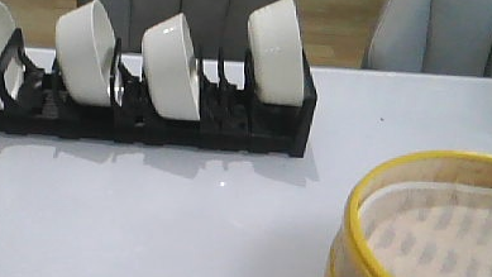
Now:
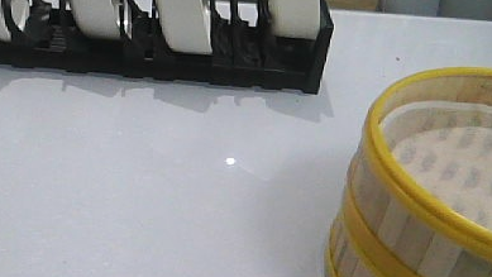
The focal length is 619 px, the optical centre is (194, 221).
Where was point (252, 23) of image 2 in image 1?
[240, 86]
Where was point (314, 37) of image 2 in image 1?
[299, 104]
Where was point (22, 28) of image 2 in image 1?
[15, 97]
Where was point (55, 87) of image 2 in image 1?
[47, 154]
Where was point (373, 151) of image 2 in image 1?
[352, 241]
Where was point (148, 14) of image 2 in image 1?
[138, 79]
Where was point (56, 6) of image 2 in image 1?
[49, 71]
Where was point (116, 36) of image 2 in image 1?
[107, 103]
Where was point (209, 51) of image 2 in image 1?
[197, 118]
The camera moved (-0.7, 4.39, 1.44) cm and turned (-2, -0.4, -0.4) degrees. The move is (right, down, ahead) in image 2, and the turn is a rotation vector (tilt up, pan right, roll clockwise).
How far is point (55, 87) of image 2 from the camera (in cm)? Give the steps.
In image 1: (47, 154)
Lens distortion: small
With the camera's turn undone = (47, 154) rotated by (2, 0.4, 0.4) degrees = (51, 131)
Disparity in y = 131 - 87 = 44 px
Pixels from centre = 131 - 221 = -90 px
Depth = (focal length * move down - pixels from centre * move ahead) / disparity = (619 * 4.39 - (-90) * 1.44) / 44 = (2717.41 - (-129.6)) / 44 = 2847.01 / 44 = 64.7 cm
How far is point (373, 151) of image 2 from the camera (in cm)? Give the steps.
In image 1: (352, 241)
Lens distortion: small
With the camera's turn undone = (352, 241) rotated by (2, 0.4, 0.4) degrees = (356, 221)
Disparity in y = 221 - 151 = 70 px
Pixels from centre = 221 - 221 = 0 px
Depth = (focal length * move down - pixels from centre * move ahead) / disparity = (619 * 4.39 - 0 * 1.44) / 70 = (2717.41 - 0) / 70 = 2717.41 / 70 = 38.8 cm
